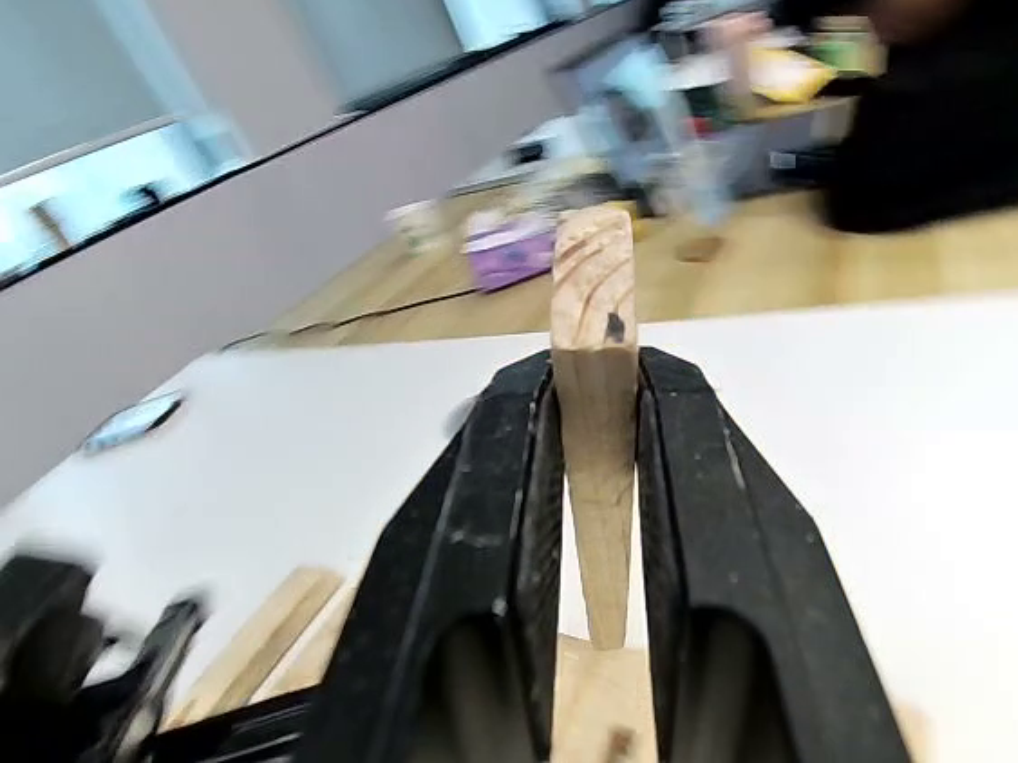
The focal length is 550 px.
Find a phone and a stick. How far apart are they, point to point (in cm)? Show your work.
Phone: pixel (141, 418), depth ≈ 84.1 cm
Stick: pixel (592, 306), depth ≈ 8.3 cm
Difference across the image ≈ 69.5 cm
Depth difference = 84.1 - 8.3 = 75.8 cm
Distance = √(difference across the image² + depth difference²) = √(69.5² + 75.8²) = 102.8 cm
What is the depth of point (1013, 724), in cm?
20.8
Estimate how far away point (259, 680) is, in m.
0.35
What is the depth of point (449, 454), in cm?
6.9
